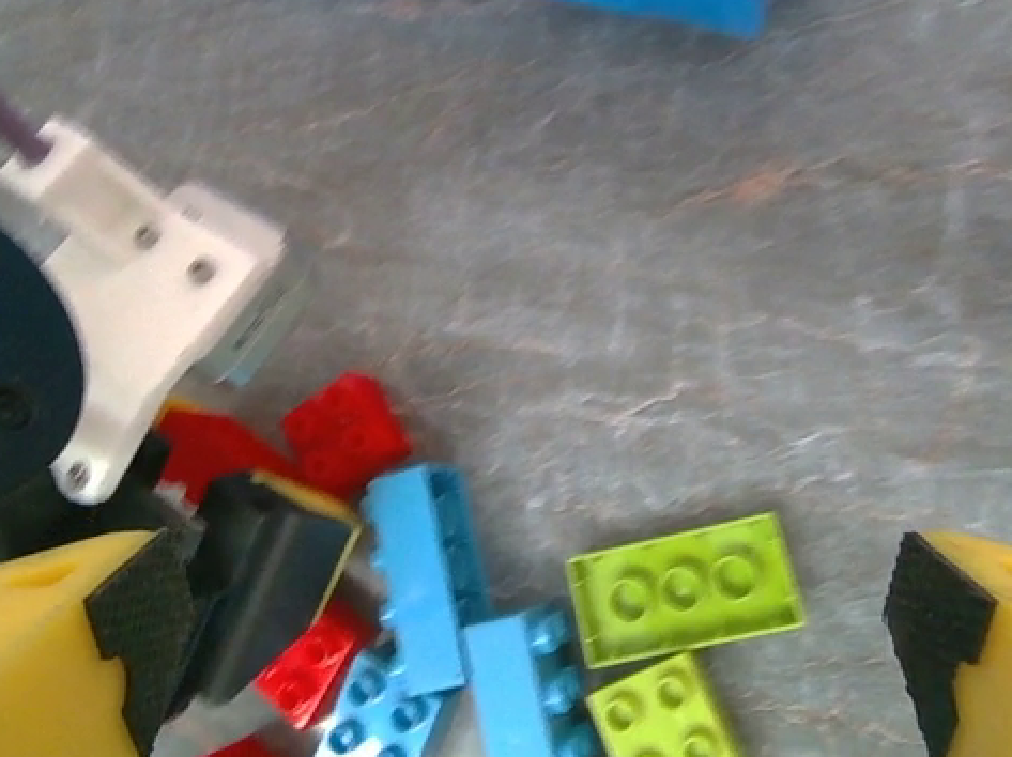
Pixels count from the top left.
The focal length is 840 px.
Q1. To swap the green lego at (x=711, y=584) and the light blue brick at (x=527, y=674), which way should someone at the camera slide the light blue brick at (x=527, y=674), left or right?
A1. Right

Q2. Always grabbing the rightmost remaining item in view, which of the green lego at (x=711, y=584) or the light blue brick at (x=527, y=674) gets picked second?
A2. The light blue brick

